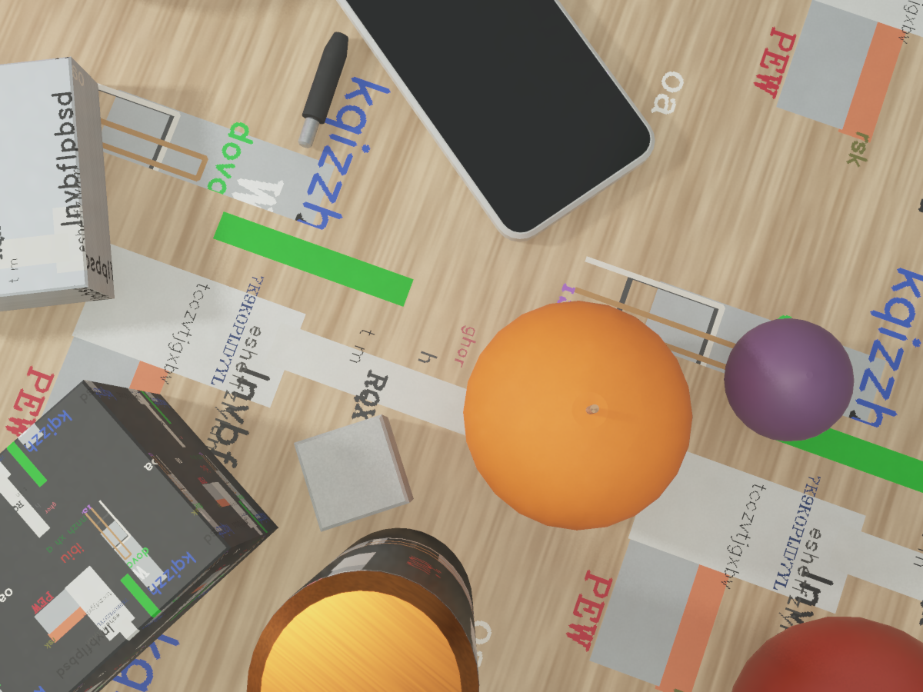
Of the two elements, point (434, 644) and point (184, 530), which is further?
point (184, 530)

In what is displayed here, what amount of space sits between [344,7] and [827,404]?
227mm

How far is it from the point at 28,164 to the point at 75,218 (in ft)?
0.085

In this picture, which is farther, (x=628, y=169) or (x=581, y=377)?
(x=628, y=169)

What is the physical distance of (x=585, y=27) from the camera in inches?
14.71

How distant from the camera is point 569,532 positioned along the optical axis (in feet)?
1.158

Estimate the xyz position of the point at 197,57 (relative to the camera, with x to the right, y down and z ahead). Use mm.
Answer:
(-101, -111, 372)

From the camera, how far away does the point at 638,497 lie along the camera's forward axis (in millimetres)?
299

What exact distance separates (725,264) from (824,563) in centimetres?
11.5

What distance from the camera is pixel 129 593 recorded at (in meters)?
0.277

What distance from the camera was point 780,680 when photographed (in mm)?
297

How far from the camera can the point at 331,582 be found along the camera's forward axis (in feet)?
0.729

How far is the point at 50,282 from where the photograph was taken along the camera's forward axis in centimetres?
33.5

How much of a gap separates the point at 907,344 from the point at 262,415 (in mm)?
240

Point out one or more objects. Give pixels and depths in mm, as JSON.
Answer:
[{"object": "can", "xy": [374, 623], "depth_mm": 219}, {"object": "block", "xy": [354, 472], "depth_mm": 324}]

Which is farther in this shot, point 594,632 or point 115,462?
point 594,632

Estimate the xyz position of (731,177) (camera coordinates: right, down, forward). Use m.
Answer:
(0.102, -0.064, 0.367)

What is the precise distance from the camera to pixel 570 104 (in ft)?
1.187
